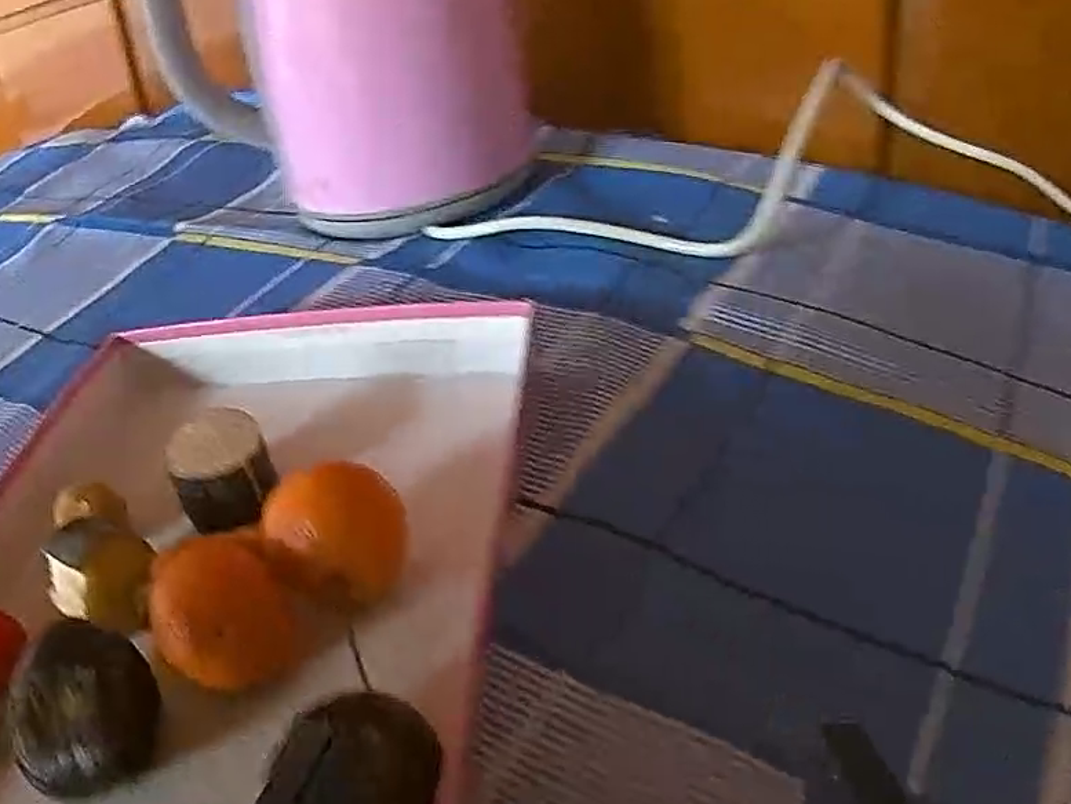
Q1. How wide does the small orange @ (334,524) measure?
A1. 41 mm

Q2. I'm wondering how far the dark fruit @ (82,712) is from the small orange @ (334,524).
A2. 84 mm

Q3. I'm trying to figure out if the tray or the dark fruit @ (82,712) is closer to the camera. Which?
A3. The dark fruit

